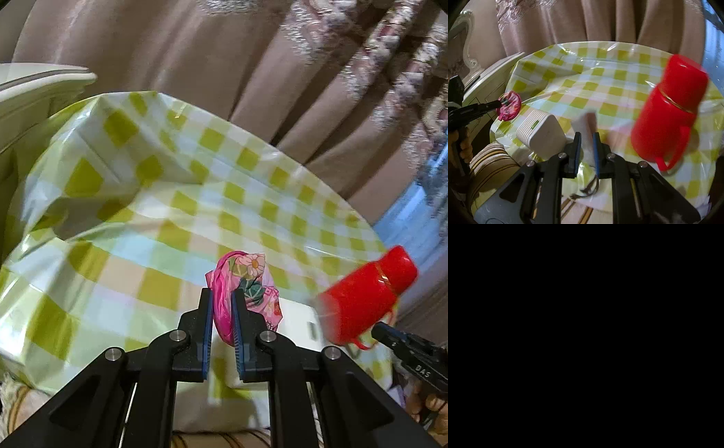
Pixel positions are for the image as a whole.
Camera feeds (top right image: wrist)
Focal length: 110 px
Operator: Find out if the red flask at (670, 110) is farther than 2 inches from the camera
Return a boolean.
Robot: True
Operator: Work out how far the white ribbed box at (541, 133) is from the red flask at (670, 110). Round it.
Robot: 9 inches
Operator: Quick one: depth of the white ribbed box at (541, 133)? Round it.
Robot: 7 inches
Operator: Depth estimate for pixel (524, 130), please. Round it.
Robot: 7 inches
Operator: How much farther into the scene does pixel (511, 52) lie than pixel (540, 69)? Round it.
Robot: 8 inches
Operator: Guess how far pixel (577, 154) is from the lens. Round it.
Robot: 3 inches
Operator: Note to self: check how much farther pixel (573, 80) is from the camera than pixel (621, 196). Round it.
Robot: 18 inches
